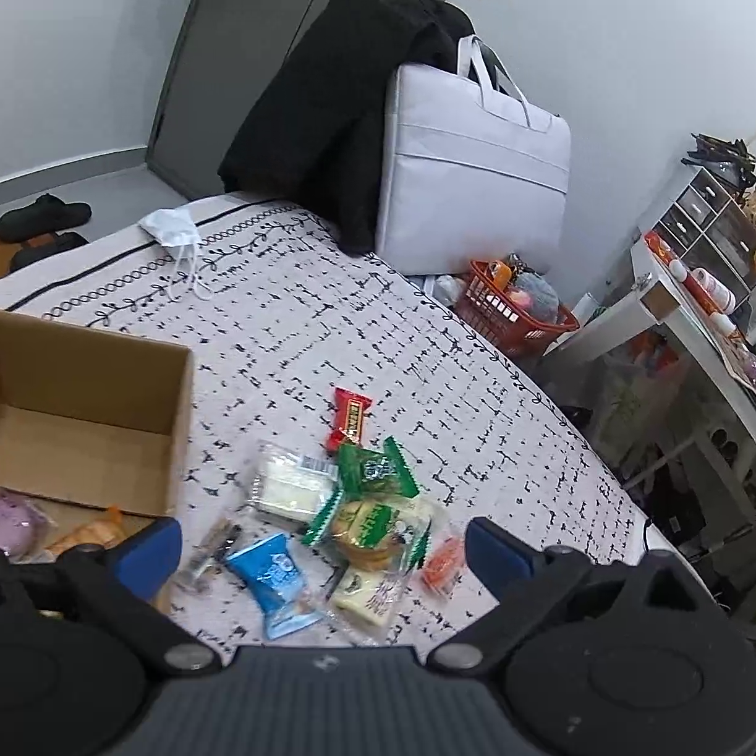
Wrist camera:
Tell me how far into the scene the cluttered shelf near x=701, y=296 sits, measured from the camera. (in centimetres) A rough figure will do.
roughly 49 centimetres

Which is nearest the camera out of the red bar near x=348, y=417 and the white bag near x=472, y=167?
the red bar

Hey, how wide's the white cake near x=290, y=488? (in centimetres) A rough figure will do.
roughly 5 centimetres

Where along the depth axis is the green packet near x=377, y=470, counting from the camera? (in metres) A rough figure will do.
roughly 0.33 metres

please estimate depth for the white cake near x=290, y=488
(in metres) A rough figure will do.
roughly 0.32 metres

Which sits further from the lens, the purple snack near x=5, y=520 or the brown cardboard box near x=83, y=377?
the brown cardboard box

